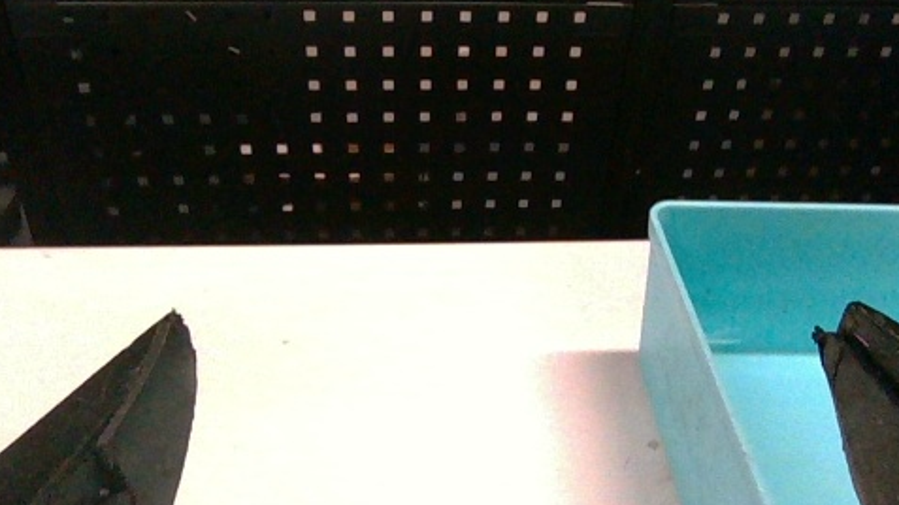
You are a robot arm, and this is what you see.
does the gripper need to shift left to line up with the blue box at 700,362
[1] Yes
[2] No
2
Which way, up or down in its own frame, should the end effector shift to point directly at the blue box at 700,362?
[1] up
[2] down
2
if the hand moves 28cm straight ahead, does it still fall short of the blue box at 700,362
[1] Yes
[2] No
2
